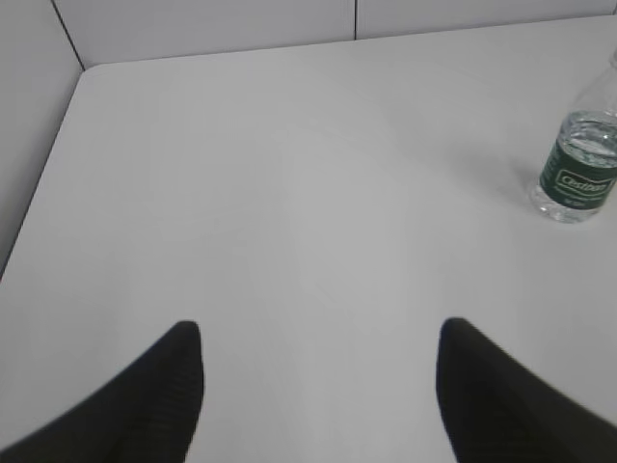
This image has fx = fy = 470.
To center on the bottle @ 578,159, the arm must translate right.
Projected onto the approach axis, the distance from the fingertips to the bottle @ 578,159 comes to 29.5 cm.
